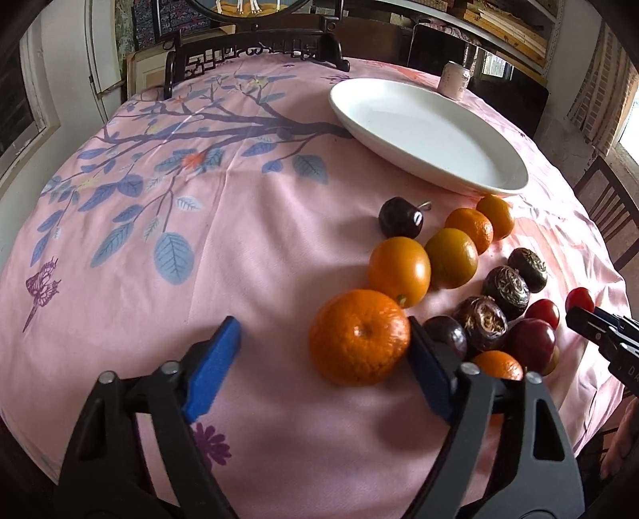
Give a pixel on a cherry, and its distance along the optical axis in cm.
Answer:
[400, 218], 14.8 cm

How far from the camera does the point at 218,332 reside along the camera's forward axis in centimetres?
9.5

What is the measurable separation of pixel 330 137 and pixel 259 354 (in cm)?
20.9

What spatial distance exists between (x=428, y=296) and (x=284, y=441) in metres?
0.11

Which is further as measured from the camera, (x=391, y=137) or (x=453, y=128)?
(x=453, y=128)

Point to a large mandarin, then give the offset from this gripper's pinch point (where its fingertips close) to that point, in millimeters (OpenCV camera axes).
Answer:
(360,337), offset (16, -1, -38)

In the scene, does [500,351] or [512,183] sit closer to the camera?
[500,351]

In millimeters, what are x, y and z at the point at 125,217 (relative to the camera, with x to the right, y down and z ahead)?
(-160, -29, 153)

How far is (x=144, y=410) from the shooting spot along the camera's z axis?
0.05m

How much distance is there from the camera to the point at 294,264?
14.4 centimetres

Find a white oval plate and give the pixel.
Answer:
[471, 176]

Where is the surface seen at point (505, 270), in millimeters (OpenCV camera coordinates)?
(127, 12, 133)

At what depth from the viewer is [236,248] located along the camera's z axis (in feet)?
0.48

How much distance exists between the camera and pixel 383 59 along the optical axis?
0.89 meters

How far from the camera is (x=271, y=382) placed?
0.10 m

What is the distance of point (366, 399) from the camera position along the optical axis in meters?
0.10

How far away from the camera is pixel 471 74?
1.71 m

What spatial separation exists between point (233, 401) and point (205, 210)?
12.7 cm

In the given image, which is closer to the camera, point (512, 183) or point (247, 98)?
point (512, 183)

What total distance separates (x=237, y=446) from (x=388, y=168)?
0.759 ft
